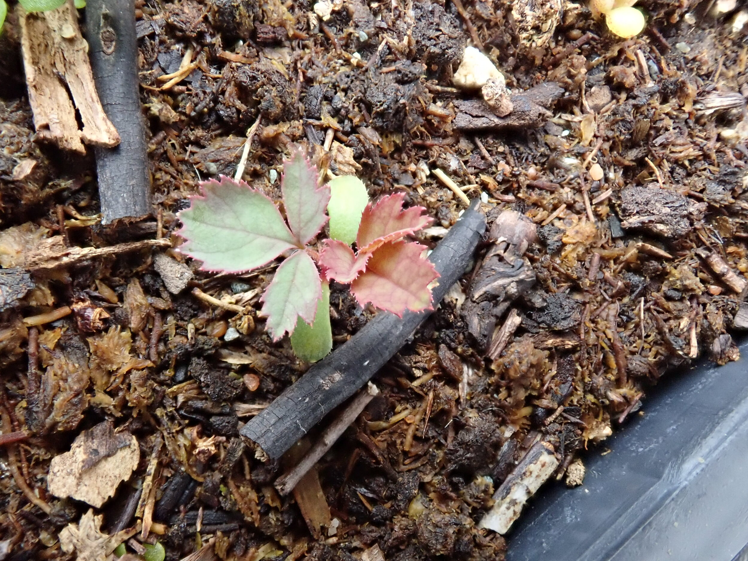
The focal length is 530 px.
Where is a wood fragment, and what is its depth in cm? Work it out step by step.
Pixel: (359, 352)
Edge pixels: (262, 449), (485, 226)
Apparent size = sqrt((485 - 262)^2 + (449 - 226)^2) = 315 px
True size: about 4.1 cm
Distance from the camera = focal length * true size / apparent size = 530 * 4.1 / 315 = 6.9 cm
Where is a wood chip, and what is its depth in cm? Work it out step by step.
Pixel: (520, 487)
Edge pixels: (489, 529), (550, 446)
Apparent size = sqrt((550 - 489)^2 + (529 - 446)^2) = 103 px
True size: about 1.5 cm
Distance from the camera = focal length * true size / apparent size = 530 * 1.5 / 103 = 7.7 cm
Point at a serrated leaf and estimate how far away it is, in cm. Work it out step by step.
Pixel: (232, 228)
Edge pixels: (177, 214), (297, 243)
Apparent size = sqrt((297 - 177)^2 + (243 - 214)^2) = 123 px
True size: about 1.4 cm
Distance from the camera = focal length * true size / apparent size = 530 * 1.4 / 123 = 6.0 cm
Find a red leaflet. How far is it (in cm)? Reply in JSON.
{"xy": [396, 278], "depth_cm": 5.7}
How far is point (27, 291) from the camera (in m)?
0.064
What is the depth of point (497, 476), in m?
0.079
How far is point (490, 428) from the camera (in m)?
0.077
